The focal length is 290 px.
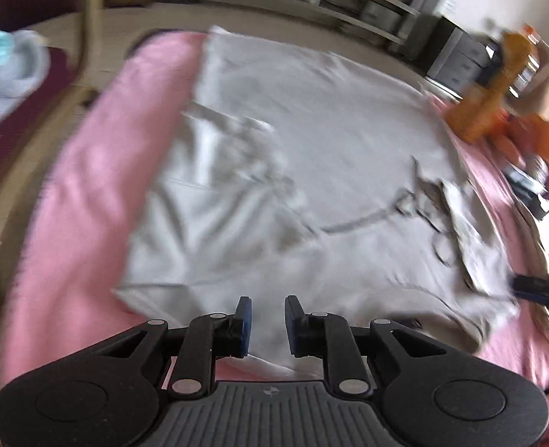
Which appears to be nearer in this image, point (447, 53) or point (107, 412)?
point (107, 412)

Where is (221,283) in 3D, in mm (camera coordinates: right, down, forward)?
(-33, 37, 174)

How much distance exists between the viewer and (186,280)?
0.545 ft

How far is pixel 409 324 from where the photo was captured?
0.190 metres

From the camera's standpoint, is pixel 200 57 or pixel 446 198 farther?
pixel 200 57

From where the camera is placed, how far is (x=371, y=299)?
19.5 centimetres

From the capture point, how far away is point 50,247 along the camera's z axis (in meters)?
0.154

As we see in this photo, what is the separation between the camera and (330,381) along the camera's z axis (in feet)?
0.201

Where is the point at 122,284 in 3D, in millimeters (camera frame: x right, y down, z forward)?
(-90, 35, 151)

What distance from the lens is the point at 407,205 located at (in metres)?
0.266

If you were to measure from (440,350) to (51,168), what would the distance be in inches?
11.18

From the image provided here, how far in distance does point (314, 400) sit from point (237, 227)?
0.151 metres

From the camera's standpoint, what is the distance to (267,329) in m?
0.165

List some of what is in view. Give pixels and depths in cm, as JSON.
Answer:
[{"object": "grey T-shirt", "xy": [308, 137], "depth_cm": 27.9}, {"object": "orange plush toy", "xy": [477, 110], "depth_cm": 38.6}, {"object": "pink cover", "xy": [78, 195], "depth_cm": 18.3}]

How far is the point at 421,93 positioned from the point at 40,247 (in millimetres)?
614

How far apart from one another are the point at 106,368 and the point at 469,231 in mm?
347

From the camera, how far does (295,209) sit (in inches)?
8.70

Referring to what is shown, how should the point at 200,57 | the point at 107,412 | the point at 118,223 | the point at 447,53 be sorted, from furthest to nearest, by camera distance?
the point at 447,53, the point at 200,57, the point at 118,223, the point at 107,412
